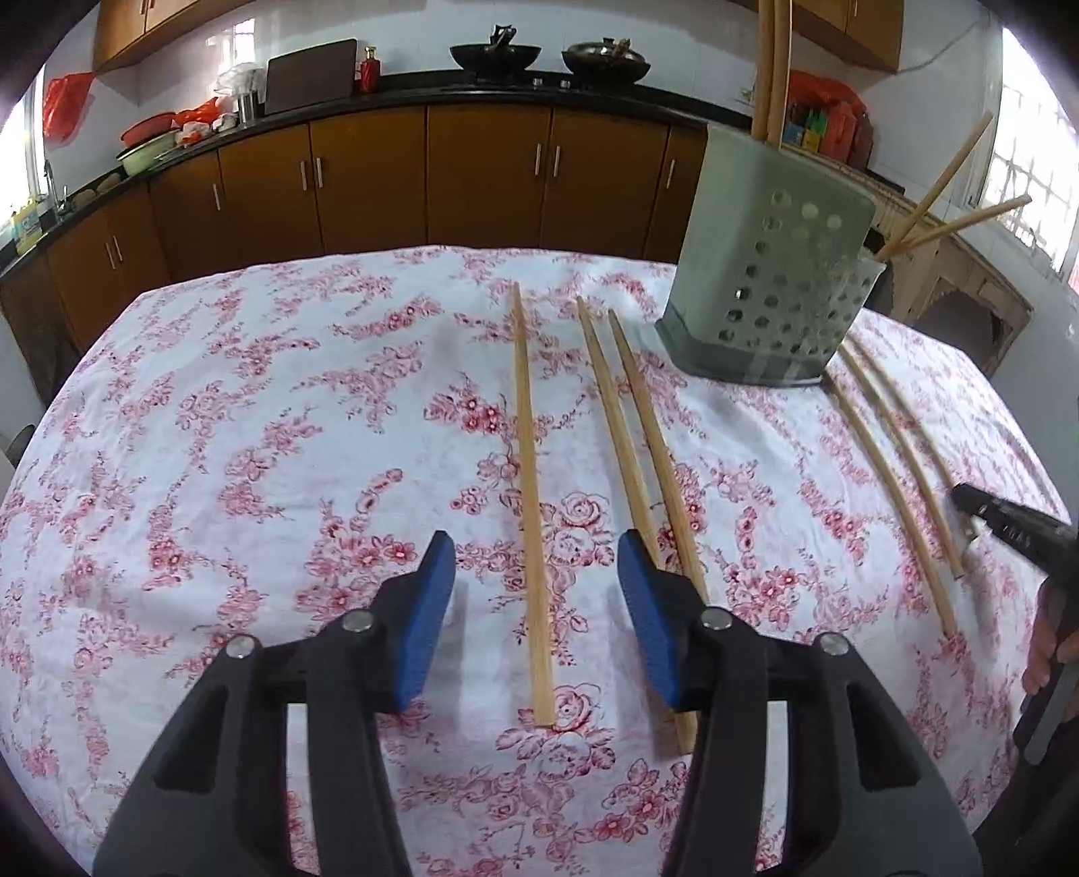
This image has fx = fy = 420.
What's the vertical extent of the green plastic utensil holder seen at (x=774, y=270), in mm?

around 137 mm

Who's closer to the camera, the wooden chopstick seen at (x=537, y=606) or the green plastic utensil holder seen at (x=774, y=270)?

the wooden chopstick

